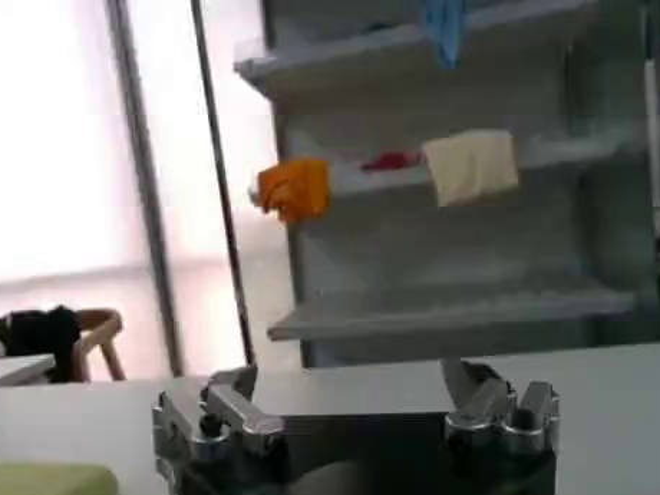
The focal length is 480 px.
1. the cloth at (469, 158) how wide
Use cm.
19.2 centimetres
2. What's the z-distance of the cloth at (469, 158) from the camera, in cm?
111.8 centimetres
